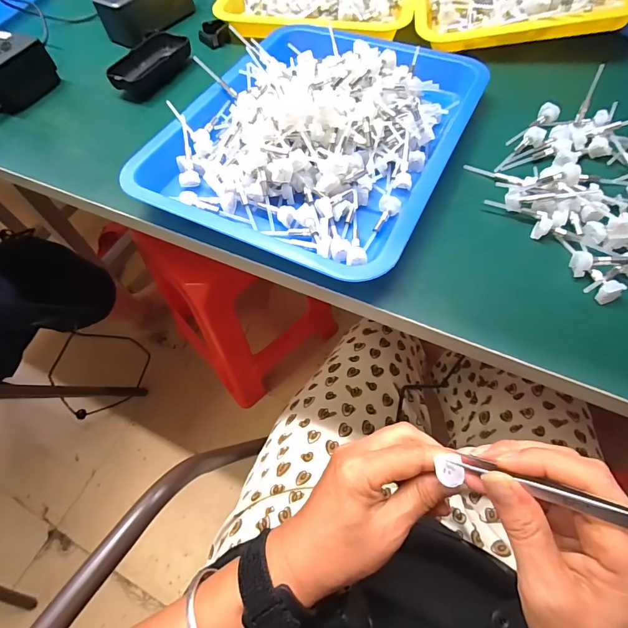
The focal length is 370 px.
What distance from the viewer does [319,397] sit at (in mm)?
489

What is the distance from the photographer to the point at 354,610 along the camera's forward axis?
9.84 inches

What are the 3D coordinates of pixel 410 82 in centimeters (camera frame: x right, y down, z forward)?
(9.7, -23.3, 37.5)

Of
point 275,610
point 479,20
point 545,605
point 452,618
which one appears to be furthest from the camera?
point 479,20

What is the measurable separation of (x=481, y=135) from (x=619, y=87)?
0.22 metres

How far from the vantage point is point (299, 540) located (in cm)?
23.4

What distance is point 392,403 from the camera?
1.594 feet

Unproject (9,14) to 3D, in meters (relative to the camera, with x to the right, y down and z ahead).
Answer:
(-0.449, -0.441, 0.547)

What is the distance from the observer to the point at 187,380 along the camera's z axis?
1.07m

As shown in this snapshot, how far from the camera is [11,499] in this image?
98.3 centimetres

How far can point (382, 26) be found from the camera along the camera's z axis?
0.48 metres

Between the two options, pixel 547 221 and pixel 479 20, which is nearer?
pixel 547 221

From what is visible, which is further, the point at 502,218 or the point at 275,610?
the point at 502,218

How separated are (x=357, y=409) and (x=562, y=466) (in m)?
0.30

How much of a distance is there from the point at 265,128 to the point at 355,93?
103 mm

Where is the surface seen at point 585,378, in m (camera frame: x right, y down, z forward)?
(0.195, 0.046, 0.267)

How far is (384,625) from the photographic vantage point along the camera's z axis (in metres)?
0.26

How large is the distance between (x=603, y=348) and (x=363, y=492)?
208mm

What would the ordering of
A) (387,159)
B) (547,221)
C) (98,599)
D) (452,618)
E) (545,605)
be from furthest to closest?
(98,599), (387,159), (547,221), (452,618), (545,605)

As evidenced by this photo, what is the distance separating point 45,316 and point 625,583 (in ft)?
2.58

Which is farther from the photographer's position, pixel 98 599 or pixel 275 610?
pixel 98 599

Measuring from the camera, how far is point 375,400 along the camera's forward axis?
0.48m

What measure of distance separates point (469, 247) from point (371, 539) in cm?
24.1
